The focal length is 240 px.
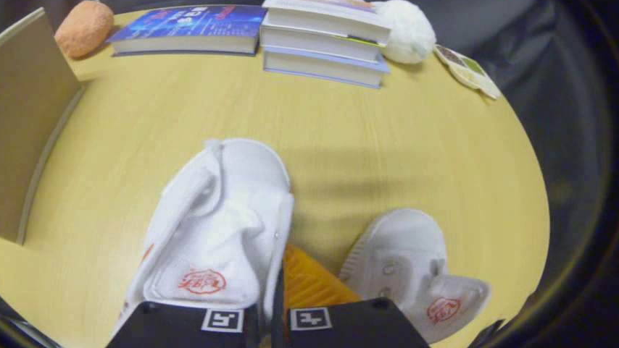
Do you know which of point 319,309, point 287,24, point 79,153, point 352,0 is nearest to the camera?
point 319,309

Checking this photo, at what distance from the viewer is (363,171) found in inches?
8.97

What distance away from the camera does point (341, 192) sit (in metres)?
0.212

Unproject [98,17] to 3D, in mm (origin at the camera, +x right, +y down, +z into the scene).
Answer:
(-384, -342, 209)

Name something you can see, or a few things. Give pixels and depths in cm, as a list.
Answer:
- table (361, 139): 24.9 cm

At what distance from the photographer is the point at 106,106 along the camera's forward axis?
203 millimetres

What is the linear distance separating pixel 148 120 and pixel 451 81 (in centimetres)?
52.0

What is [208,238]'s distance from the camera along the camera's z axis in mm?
119

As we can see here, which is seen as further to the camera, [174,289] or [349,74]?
[349,74]

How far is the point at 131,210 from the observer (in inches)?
6.27

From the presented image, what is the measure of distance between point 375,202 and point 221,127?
0.562 ft

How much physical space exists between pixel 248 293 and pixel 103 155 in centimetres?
21.6

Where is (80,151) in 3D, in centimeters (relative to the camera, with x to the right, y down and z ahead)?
(-24.6, -2.2, 16.8)

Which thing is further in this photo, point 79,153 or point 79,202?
point 79,153

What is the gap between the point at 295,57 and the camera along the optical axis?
27.1 cm

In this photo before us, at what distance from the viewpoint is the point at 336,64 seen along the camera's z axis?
0.281 m

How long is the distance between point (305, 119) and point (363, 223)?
134mm

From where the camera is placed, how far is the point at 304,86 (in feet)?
0.910
